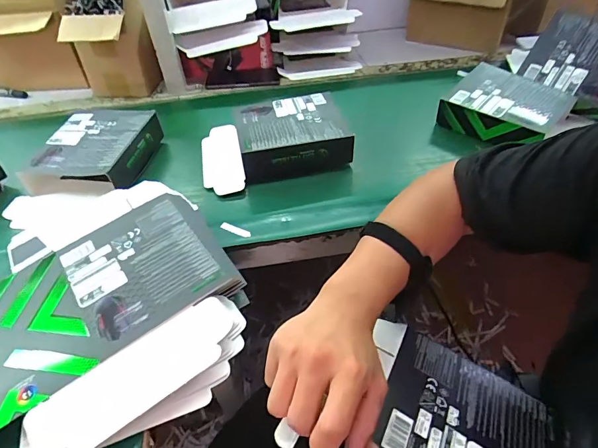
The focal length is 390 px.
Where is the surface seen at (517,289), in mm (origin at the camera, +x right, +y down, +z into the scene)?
(715, 215, 1275)

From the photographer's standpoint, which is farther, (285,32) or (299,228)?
(285,32)

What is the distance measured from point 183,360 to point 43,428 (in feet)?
0.44

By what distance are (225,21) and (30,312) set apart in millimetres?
683

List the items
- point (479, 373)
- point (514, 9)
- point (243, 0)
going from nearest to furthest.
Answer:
point (479, 373) < point (243, 0) < point (514, 9)

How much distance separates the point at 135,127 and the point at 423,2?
757 millimetres

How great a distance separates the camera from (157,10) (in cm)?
73.7

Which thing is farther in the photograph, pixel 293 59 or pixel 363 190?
pixel 293 59

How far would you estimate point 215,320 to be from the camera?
428 mm

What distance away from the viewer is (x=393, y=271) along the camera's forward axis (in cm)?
39.1

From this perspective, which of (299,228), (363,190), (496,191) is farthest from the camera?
(363,190)

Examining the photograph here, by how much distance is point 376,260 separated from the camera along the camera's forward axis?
39.7cm

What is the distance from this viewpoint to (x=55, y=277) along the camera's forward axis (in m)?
0.47

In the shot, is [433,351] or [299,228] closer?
[433,351]

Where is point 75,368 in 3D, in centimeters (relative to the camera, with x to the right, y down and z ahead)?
(-22.5, 14.6, 39.3)

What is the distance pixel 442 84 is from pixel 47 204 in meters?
0.84

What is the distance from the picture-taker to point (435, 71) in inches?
36.27

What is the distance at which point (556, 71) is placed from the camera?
0.73 m

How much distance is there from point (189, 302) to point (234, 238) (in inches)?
5.36

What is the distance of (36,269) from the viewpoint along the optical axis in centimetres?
48.3

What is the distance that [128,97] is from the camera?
0.86 metres

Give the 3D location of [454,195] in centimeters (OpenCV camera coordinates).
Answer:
(17.2, -3.2, 43.2)

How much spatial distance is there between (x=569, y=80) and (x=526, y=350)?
2.806 feet
